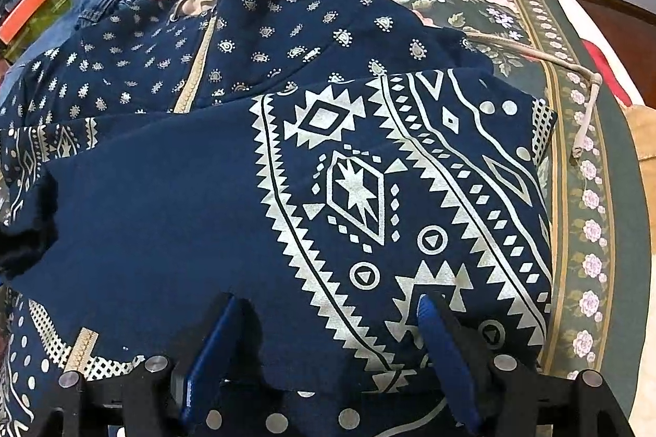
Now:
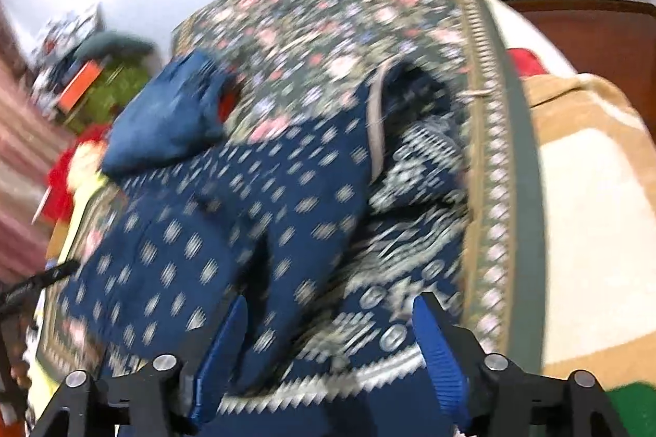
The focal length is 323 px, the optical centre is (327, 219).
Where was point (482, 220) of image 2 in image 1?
hidden
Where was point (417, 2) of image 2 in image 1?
out of view
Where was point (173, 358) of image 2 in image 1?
on the gripper
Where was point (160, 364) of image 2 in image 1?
on the gripper
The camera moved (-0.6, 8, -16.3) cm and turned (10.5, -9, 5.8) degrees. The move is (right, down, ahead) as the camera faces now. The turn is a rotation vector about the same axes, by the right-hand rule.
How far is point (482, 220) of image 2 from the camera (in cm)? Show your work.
Match in image 1: hidden, so can't triangulate
Depth by eye ~ 22.7 cm
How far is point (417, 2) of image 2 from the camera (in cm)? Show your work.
Match in image 1: out of view, so can't triangulate
Depth by eye ~ 46.4 cm
